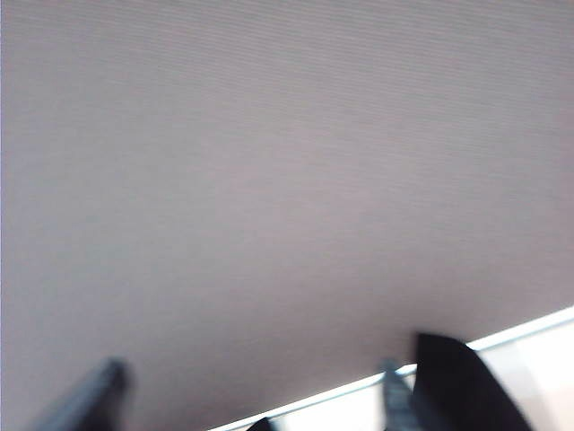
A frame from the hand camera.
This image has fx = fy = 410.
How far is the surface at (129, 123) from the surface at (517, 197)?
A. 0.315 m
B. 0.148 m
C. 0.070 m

B

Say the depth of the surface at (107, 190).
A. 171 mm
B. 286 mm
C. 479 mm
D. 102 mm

A

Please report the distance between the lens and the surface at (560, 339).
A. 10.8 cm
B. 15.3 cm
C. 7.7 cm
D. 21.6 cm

D

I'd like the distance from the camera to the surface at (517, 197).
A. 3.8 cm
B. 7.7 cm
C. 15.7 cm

C

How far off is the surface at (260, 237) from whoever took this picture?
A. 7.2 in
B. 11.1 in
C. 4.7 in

A

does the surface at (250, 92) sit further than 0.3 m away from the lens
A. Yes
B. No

B

